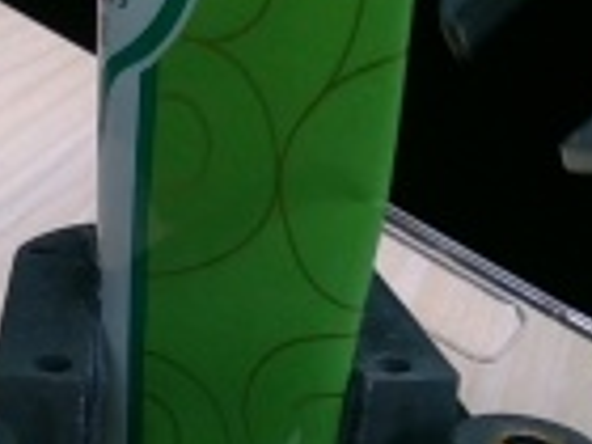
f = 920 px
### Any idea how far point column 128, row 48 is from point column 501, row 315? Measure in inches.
That's roughly 17.4 inches.

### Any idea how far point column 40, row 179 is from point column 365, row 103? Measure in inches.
That's roughly 14.7 inches.

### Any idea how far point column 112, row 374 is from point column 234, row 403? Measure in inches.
That's roughly 0.5 inches.

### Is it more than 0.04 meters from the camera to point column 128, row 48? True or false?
true

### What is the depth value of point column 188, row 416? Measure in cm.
Point column 188, row 416 sits about 8.1 centimeters away.

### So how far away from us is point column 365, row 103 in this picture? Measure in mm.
The camera is 74 millimeters from point column 365, row 103.

